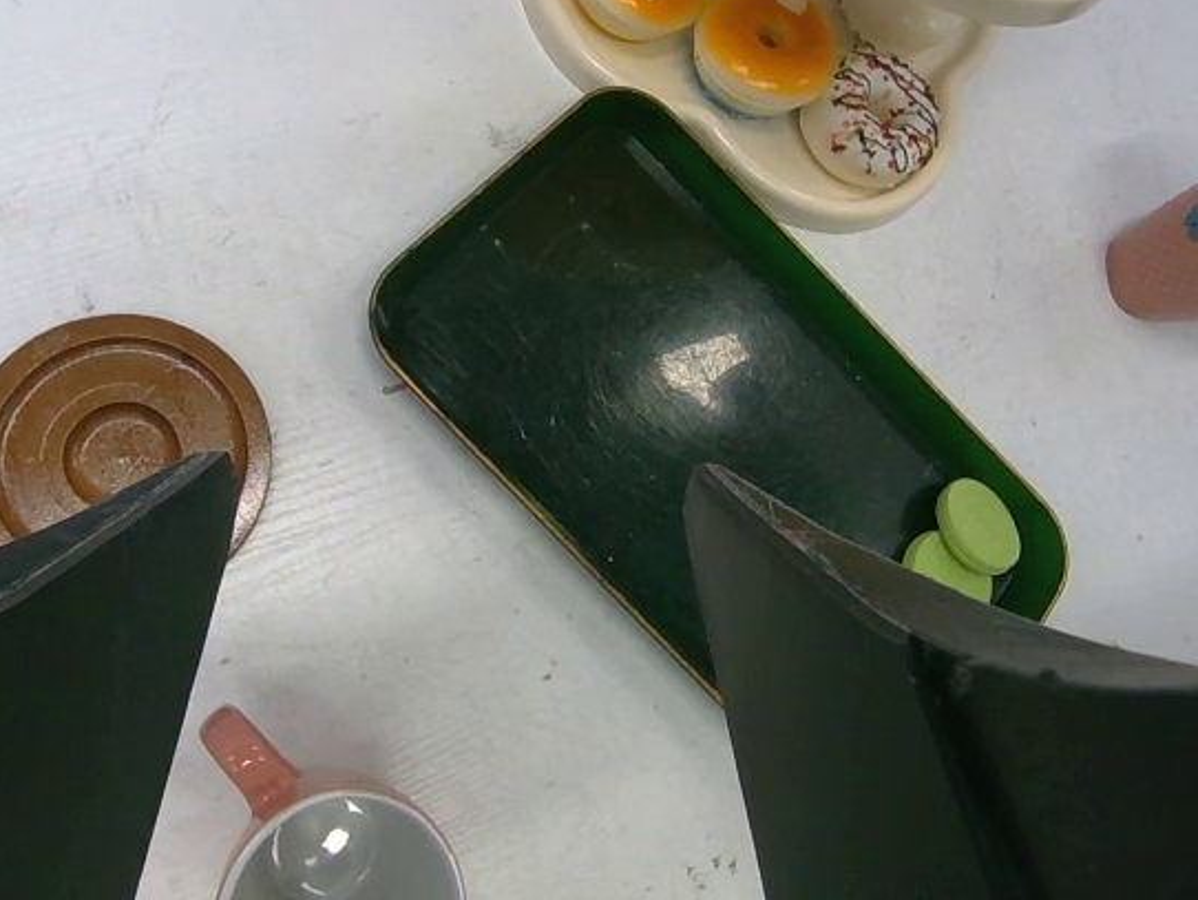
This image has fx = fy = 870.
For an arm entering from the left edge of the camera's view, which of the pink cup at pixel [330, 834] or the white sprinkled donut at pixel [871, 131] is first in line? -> the pink cup
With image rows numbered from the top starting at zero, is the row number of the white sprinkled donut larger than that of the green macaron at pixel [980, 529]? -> no
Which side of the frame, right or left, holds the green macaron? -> right
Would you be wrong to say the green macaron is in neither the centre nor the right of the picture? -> yes
